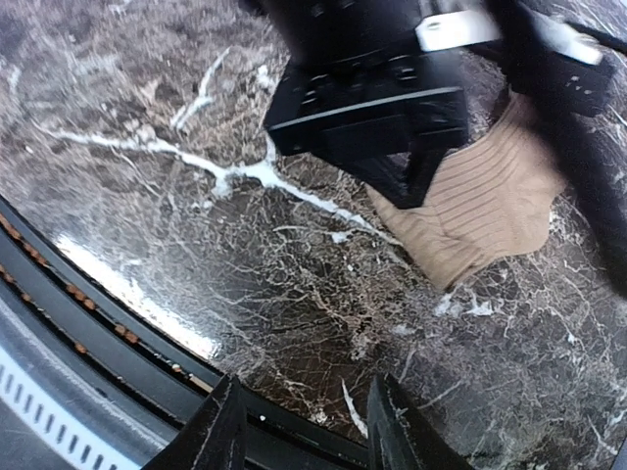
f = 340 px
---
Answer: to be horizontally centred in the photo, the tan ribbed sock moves left.
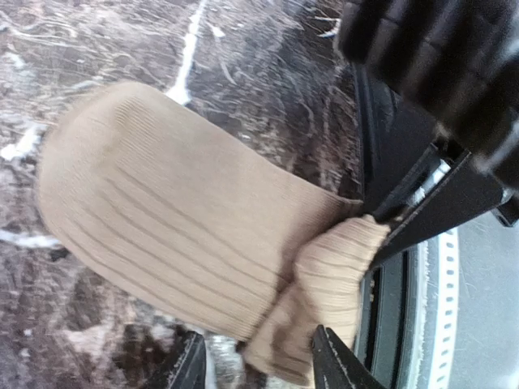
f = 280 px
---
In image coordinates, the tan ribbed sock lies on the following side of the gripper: left.
